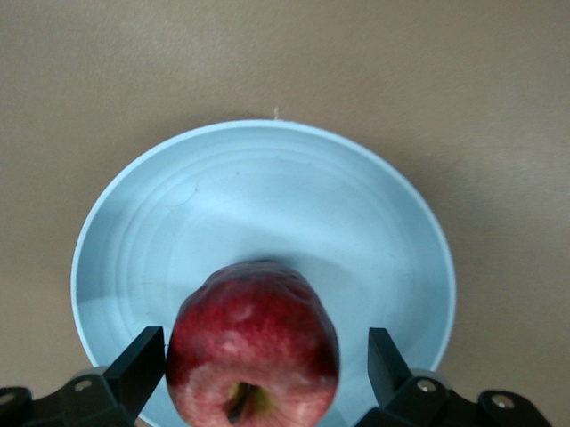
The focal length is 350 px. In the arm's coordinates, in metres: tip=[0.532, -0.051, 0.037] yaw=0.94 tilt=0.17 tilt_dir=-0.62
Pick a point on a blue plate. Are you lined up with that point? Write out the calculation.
Blue plate: pixel (289, 193)
Going straight down, the gripper lands at: (266, 347)
Offset right in the image ≈ 0.013 m
Offset up in the image ≈ 0.067 m
Image right, in the arm's axes = (cos(yaw), sin(yaw)) = (cos(0.94), sin(0.94)) = (0.590, 0.808)
Image up, in the arm's axes = (-sin(yaw), cos(yaw)) = (-0.808, 0.590)
Move = offset right · image right + offset up · image up = 0.013 · (0.590, 0.808) + 0.067 · (-0.808, 0.590) = (-0.046, 0.050) m
Goal = tip + move = (0.532, -0.051) + (-0.046, 0.050) = (0.486, -0.001) m
Distance to move = √((-0.046)² + 0.050²) = 0.068 m
Lined up (within 0.02 m)? 0.068 ≥ 0.02, so no
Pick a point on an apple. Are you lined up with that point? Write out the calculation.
Apple: pixel (252, 358)
Going straight down, the gripper lands at: (266, 347)
Offset right in the image ≈ 0.000 m
Offset up in the image ≈ 0.026 m (measured in the arm's xy plane; from this camera angle, the point appears below the landing spot)
Image right, in the arm's axes = (cos(yaw), sin(yaw)) = (cos(0.94), sin(0.94)) = (0.590, 0.808)
Image up, in the arm's axes = (-sin(yaw), cos(yaw)) = (-0.808, 0.590)
Move = offset right · image right + offset up · image up = 0.000 · (0.590, 0.808) + 0.026 · (-0.808, 0.590) = (-0.021, 0.015) m
Goal = tip + move = (0.532, -0.051) + (-0.021, 0.015) = (0.511, -0.036) m
Distance to move = √((-0.021)² + 0.015²) = 0.026 m
Lined up (within 0.02 m)? 0.026 ≥ 0.02, so no
